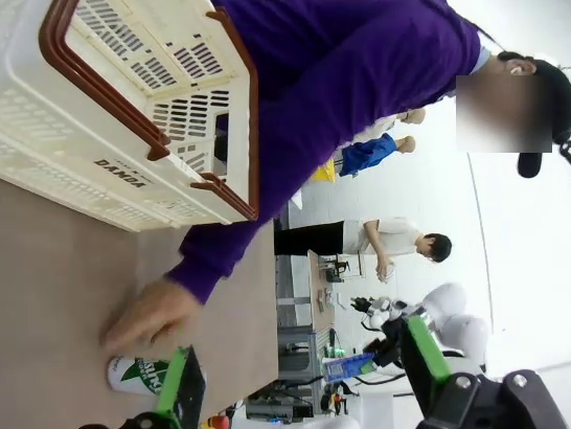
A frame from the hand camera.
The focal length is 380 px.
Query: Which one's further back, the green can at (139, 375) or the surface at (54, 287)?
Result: green can at (139, 375)
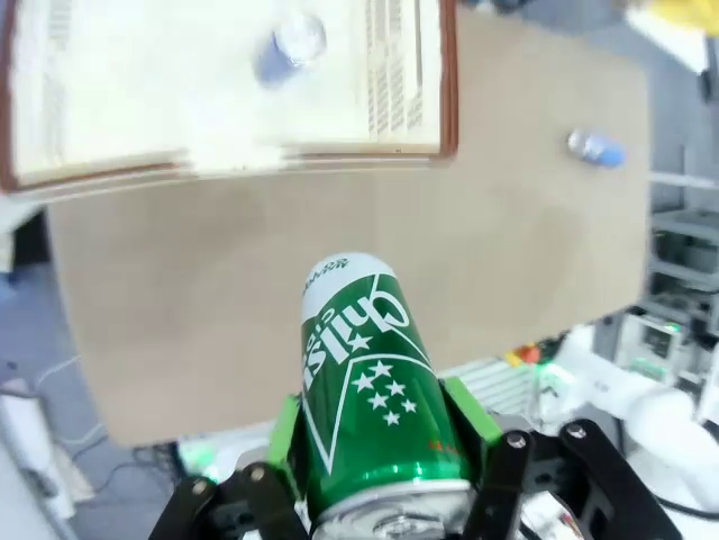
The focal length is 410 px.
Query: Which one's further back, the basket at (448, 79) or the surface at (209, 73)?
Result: surface at (209, 73)
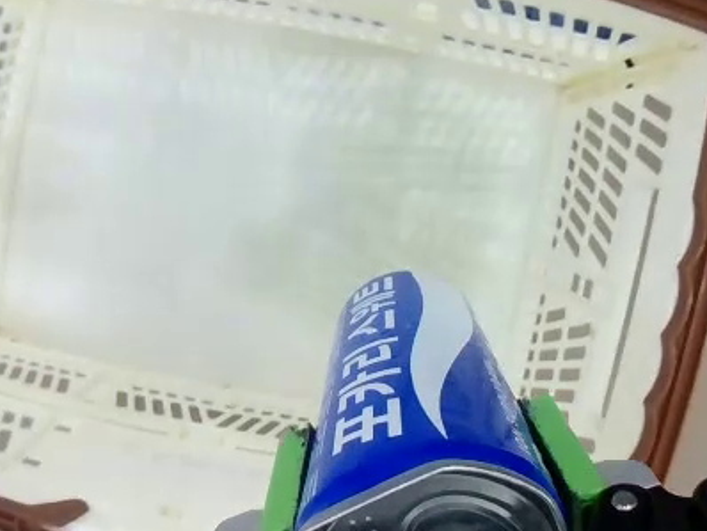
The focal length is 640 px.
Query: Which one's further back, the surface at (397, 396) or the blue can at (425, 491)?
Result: surface at (397, 396)
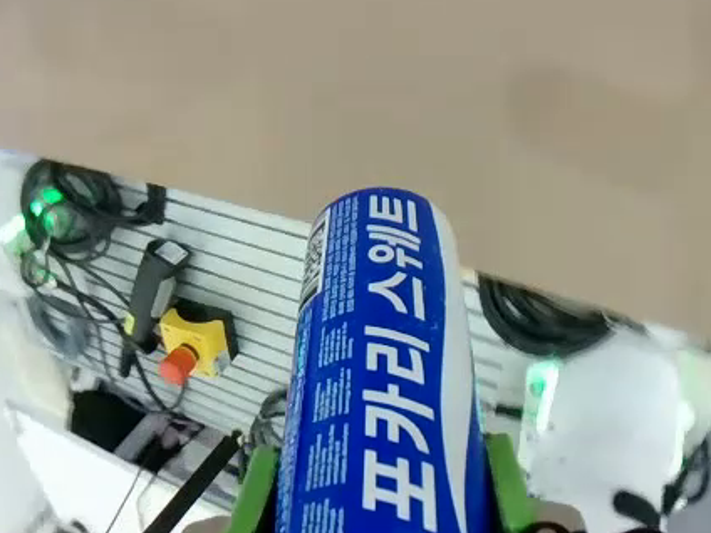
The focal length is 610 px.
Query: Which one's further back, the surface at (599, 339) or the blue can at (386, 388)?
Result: surface at (599, 339)
